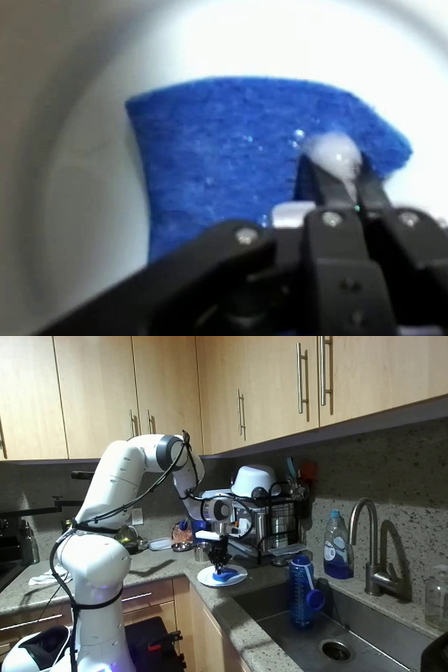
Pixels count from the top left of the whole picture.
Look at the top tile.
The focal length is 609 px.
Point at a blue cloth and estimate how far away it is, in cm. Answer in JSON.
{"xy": [217, 158], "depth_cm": 17.3}
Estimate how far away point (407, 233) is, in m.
0.12
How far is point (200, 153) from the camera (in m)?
0.17
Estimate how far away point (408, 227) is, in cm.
12.6
